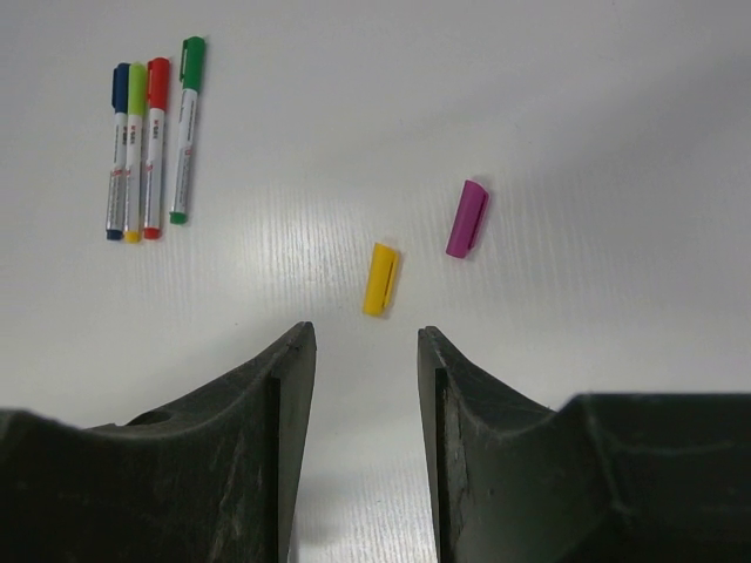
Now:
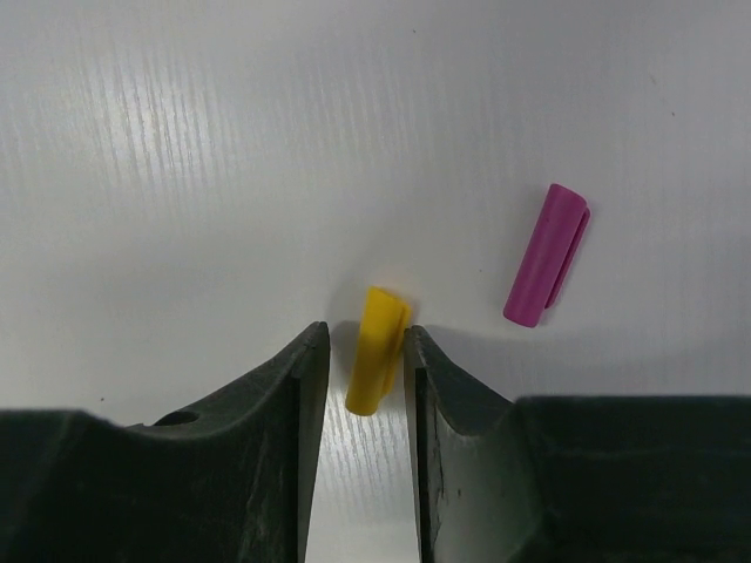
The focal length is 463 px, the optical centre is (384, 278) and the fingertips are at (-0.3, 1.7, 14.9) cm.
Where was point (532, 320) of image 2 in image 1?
[462, 254]
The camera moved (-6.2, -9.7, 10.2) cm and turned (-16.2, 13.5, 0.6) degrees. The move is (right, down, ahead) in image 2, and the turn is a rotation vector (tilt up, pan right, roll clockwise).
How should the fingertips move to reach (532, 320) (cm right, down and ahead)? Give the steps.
Match in image 1: (462, 254)
Lens distortion: small
Without the rotation = (462, 254) rotated by (16.2, -13.5, -0.6) degrees = (352, 117)
Disparity in y = 117 − 320 = -203 px
Pixels from centre = 117 − 278 = -161 px
Depth = (focal length × move down − pixels from centre × move ahead) / disparity = (463 × (-9.7) − (-161) × 10.2) / (-203) = (-4491.1 − (-1642.2)) / (-203) = -2848.9 / (-203) = 14.0 cm
Right of the camera = (x − centre x) × depth / focal length = (532 − 384) × 14.0 / 463 = 4.5 cm
Down from the camera = (y − centre y) × depth / focal length = (320 − 278) × 14.0 / 463 = 1.3 cm
Offset = (right, down, depth) − fingertips = (4.5, 1.3, 14.0) − (-0.3, 1.7, 14.9) = (4.8, -0.4, -0.9) cm
Would closing now pinch that exact spot? maybe
